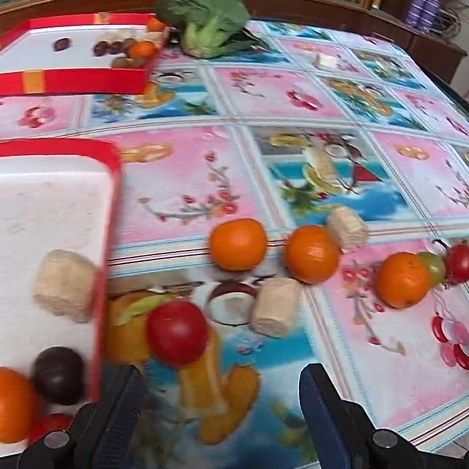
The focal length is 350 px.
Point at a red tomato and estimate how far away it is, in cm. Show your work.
Location: (177, 333)
Endpoints: (160, 305), (194, 361)
Apparent span = √((194 - 160)² + (361 - 305)²) = 66 px
Actual span ≈ 3.1 cm
Distance from the camera = focal length · actual span / apparent span = 350 · 3.1 / 66 = 16.4 cm
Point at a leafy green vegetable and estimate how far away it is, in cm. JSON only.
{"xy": [210, 24], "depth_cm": 35.5}
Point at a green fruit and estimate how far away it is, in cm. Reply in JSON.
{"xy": [433, 267], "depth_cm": 20.6}
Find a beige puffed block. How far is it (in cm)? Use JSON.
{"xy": [66, 285], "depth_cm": 15.5}
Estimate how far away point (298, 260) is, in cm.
19.4
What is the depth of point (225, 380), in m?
0.173
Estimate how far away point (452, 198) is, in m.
0.295
